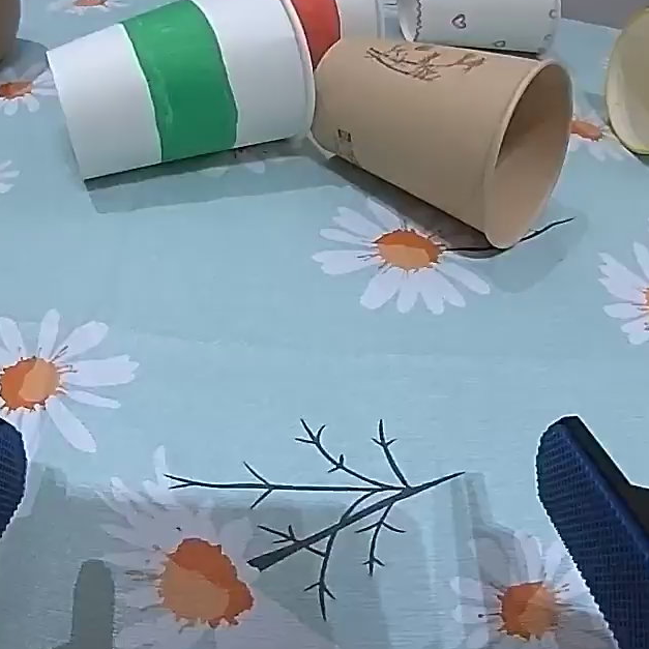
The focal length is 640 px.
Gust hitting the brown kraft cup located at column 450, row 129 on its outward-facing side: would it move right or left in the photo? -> Left
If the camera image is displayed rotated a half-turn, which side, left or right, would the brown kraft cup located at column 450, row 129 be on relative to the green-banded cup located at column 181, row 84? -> Left
